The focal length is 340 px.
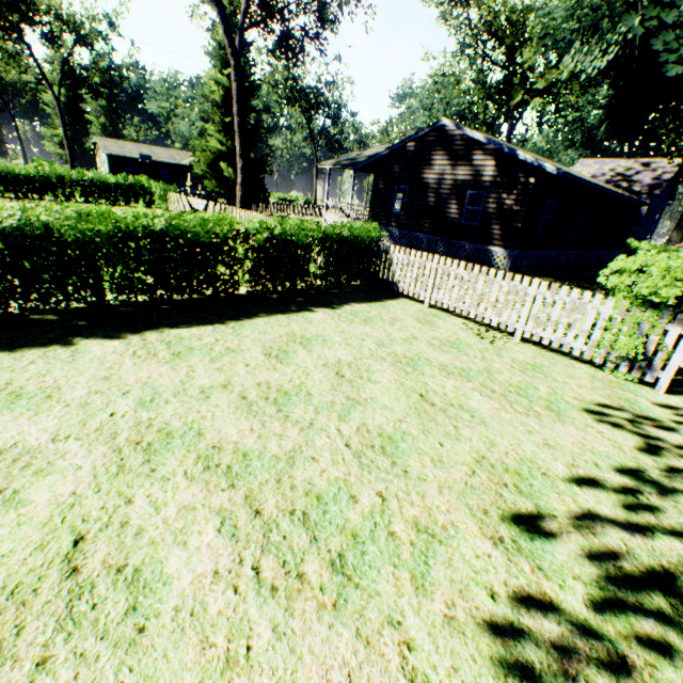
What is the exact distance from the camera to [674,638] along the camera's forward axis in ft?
7.66

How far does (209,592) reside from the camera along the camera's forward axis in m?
2.27

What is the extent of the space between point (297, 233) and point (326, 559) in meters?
7.25

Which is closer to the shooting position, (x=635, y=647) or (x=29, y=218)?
(x=635, y=647)

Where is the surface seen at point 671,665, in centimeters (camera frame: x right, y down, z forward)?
(212, 207, 219)

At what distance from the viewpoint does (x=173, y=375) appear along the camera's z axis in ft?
15.5

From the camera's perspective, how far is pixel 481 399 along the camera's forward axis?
505 centimetres

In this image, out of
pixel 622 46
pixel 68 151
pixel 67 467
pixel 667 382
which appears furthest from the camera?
pixel 68 151

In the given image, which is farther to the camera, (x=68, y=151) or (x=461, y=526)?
(x=68, y=151)

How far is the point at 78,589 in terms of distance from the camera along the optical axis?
220 centimetres

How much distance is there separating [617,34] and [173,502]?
23440 mm

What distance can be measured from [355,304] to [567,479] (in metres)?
6.08

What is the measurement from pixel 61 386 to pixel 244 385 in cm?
216

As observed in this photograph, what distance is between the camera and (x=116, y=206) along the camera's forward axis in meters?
25.3

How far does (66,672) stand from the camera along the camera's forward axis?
72.3 inches

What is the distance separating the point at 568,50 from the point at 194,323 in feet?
84.1

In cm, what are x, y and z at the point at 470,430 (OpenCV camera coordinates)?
(162, 112, 430)

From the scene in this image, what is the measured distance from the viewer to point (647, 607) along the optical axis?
8.23 feet

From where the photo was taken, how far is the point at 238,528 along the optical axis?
272 cm

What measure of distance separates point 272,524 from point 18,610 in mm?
1571

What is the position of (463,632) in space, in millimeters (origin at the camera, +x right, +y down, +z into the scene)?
(797, 1896, 2227)

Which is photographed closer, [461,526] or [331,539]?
[331,539]

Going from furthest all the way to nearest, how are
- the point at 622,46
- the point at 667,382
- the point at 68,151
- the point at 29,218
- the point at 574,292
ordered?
1. the point at 68,151
2. the point at 622,46
3. the point at 574,292
4. the point at 667,382
5. the point at 29,218
